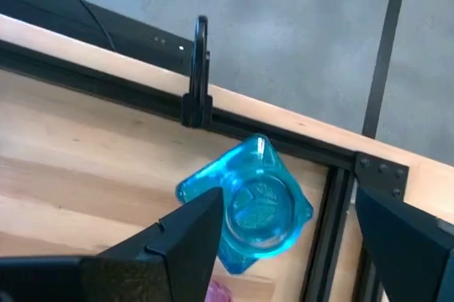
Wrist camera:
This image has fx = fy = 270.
If a line-scan sensor read this frame column by column starting from the left edge, which would it capture first, the cyan vase at <247, 205> or the black frame rail at <327, 151>?
(1) the black frame rail
(2) the cyan vase
2
If the camera image is displayed rotated a half-turn, which side, left or right, would the black frame rail at <327, 151> be on relative to the cyan vase at <247, 205>?
(1) left
(2) right
1
Would the camera flash's light be stronger by the time it reached the cyan vase at <247, 205> than at the black frame rail at <327, 151>?
(1) no
(2) yes
2
